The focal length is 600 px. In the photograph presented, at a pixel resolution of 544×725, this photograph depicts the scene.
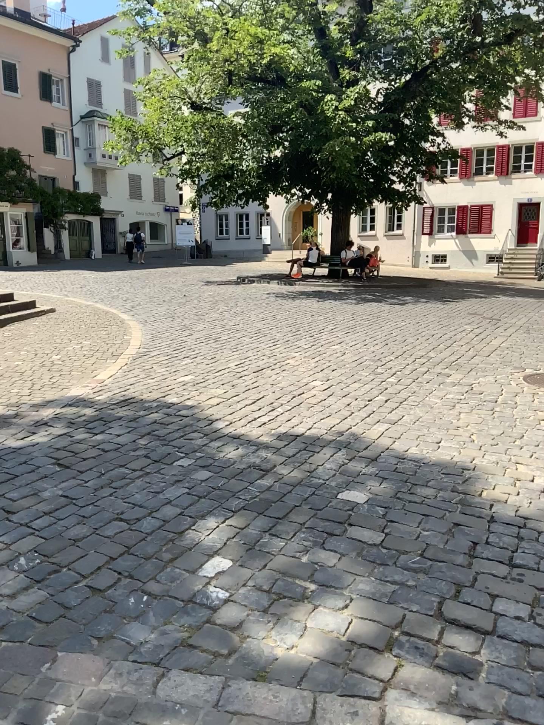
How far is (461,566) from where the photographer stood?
2.75 meters

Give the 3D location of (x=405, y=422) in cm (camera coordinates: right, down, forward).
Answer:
(104, 49, 475)

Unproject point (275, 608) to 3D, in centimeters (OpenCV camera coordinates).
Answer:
(1, 100, 244)

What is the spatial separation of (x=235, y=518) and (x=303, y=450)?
42.4 inches

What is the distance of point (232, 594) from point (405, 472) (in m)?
1.63

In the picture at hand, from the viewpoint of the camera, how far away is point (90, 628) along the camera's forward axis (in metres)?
2.34

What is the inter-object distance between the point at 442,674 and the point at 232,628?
779mm

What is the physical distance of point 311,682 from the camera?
2.04 m

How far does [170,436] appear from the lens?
14.8 feet

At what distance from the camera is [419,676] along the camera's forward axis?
208 centimetres

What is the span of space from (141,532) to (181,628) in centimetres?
83

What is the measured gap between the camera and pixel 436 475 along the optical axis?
3752 millimetres

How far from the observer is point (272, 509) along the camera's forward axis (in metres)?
3.31

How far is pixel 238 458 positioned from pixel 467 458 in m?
1.53

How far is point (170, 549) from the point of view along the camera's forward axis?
9.57 ft

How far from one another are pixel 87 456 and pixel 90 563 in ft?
4.63

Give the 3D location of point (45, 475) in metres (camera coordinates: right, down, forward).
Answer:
(-1.42, 0.72, 3.77)

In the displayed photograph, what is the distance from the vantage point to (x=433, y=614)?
241 cm
